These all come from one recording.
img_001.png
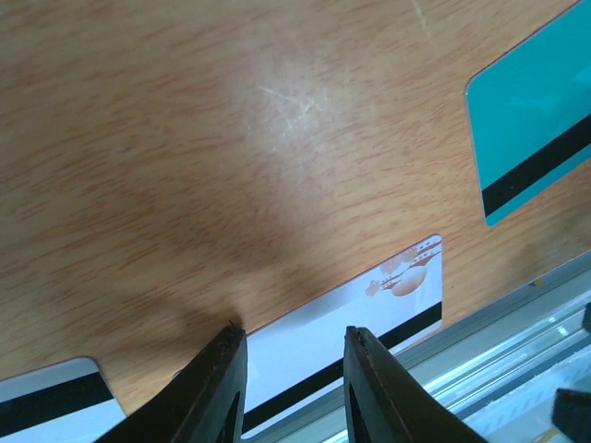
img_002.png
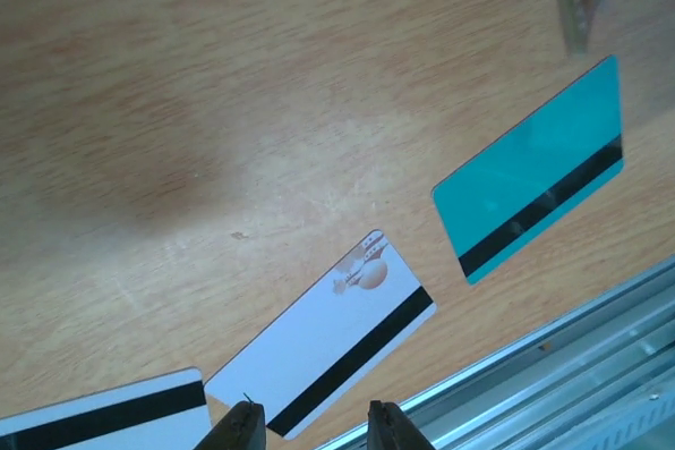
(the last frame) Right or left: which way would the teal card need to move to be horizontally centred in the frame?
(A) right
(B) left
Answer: B
